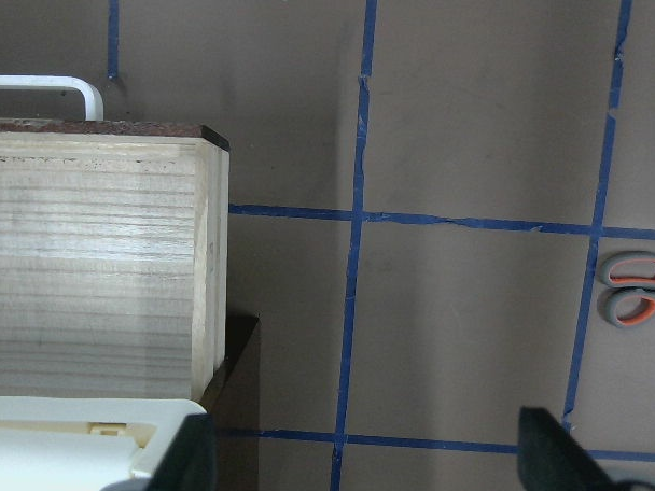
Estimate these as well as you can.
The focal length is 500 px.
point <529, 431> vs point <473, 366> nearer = Point <529, 431>
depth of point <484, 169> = 0.485 m
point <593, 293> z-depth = 0.504 m
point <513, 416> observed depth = 0.527 m
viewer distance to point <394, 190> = 0.490 m
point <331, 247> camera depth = 0.501 m
